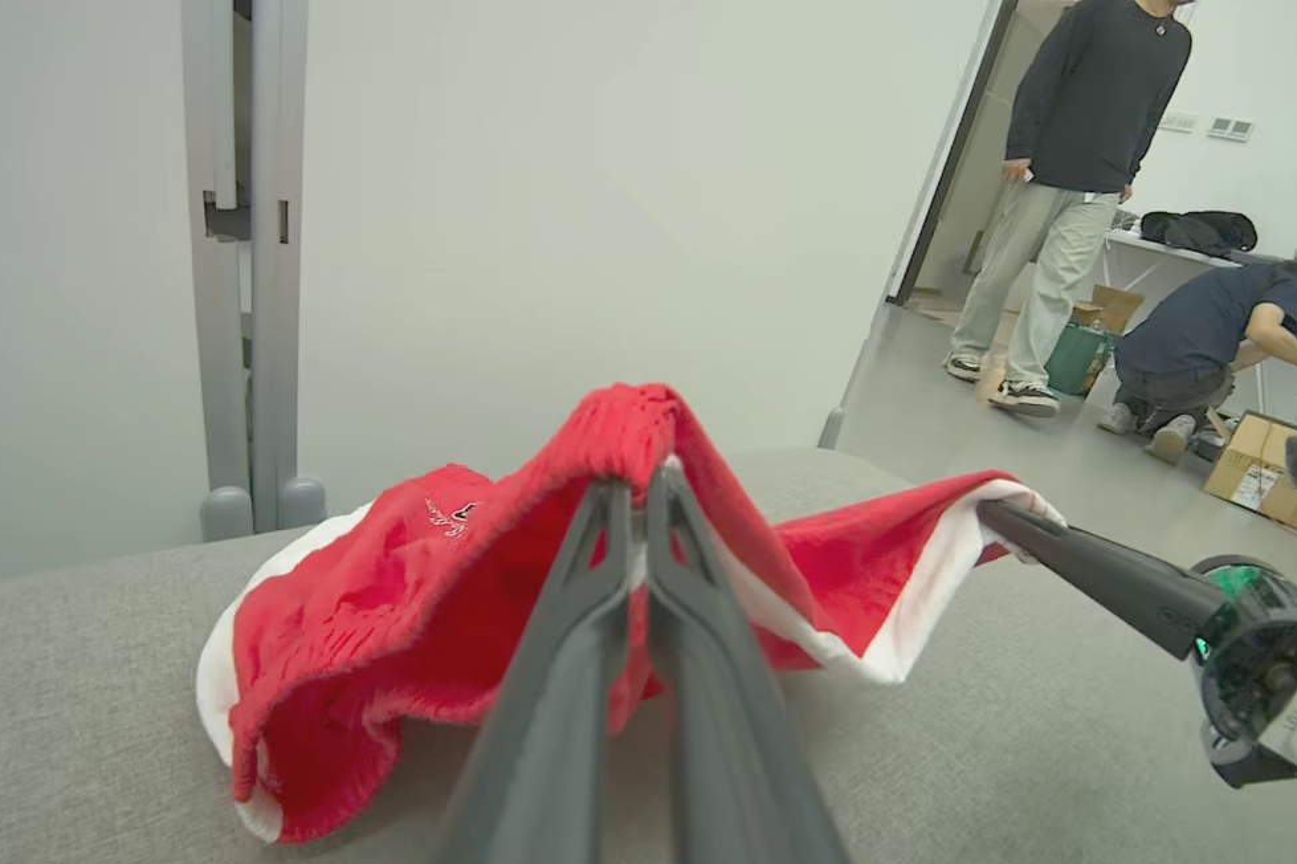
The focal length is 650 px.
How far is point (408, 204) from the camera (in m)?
0.580
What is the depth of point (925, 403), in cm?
253.7
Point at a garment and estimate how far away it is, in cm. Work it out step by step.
Pixel: (1101, 77)
Endpoints: (1030, 66), (1157, 123)
Span in pixels = sqrt((1157 - 1030)**2 + (123 - 66)**2) = 139 px
True span ~ 44.2 cm
Distance = focal length * true span / span in pixels = 650 * 44.2 / 139 = 206.7 cm
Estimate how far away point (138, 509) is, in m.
0.550
